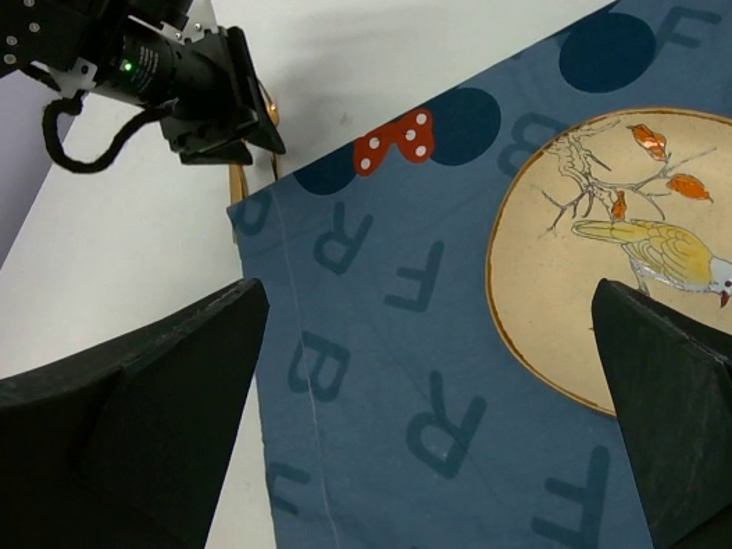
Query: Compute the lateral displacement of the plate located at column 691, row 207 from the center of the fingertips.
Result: right: 0.163m
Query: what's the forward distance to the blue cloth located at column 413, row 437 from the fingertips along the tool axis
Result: around 0.045m
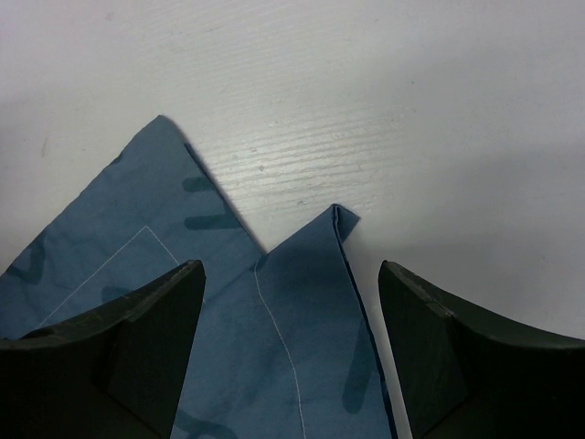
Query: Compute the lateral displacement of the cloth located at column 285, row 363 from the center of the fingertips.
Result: left: 0.002m
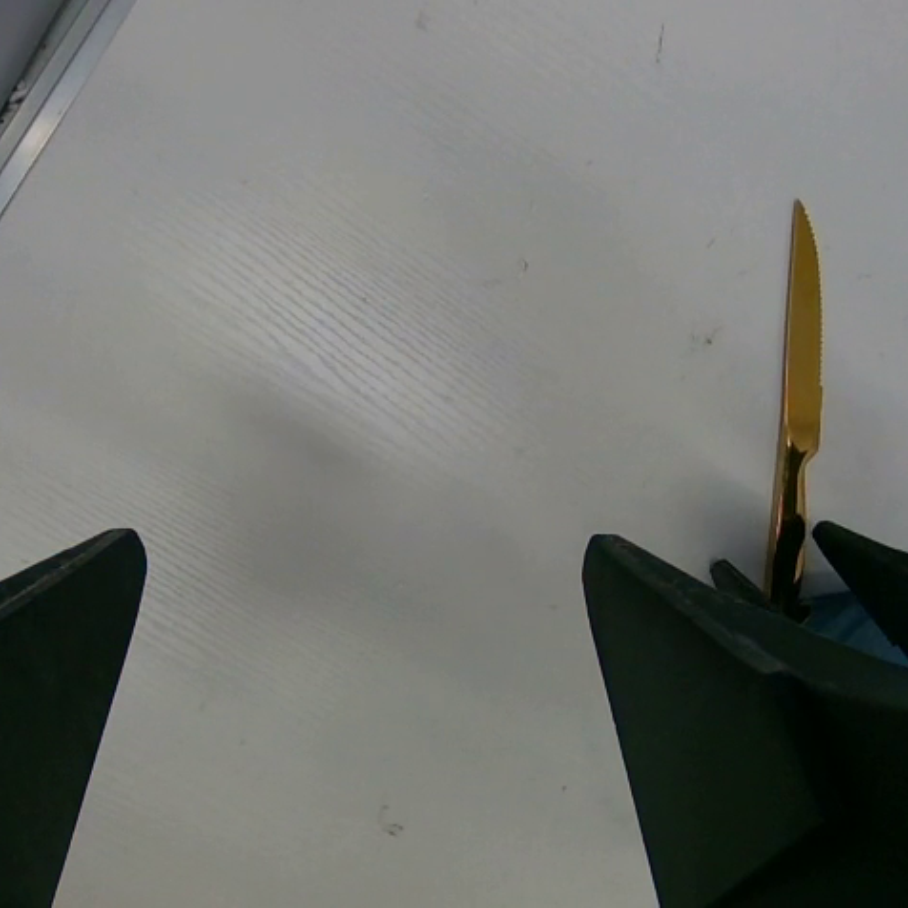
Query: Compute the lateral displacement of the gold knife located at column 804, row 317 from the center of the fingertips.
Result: right: 0.200m
